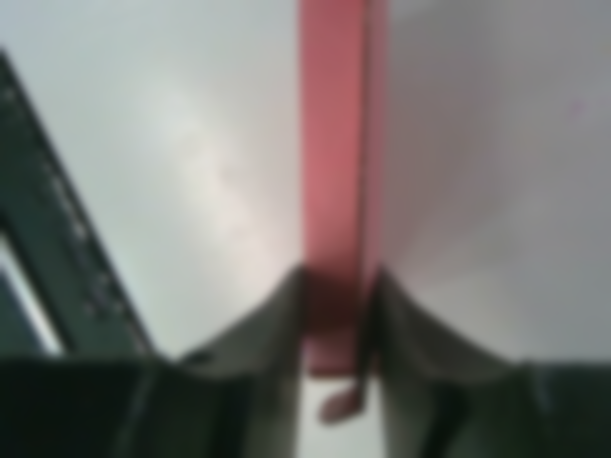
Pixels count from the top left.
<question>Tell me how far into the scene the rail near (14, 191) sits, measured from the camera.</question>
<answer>249 mm</answer>
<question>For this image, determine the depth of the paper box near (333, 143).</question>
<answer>130 mm</answer>
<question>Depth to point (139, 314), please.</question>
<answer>246 mm</answer>
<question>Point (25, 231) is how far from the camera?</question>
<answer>252 mm</answer>
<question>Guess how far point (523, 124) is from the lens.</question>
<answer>189 mm</answer>
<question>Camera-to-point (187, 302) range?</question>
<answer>239 mm</answer>
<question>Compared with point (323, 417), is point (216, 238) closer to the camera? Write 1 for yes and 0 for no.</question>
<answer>0</answer>
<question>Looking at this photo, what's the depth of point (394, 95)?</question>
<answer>200 mm</answer>
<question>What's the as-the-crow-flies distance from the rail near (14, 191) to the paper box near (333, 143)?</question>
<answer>210 mm</answer>
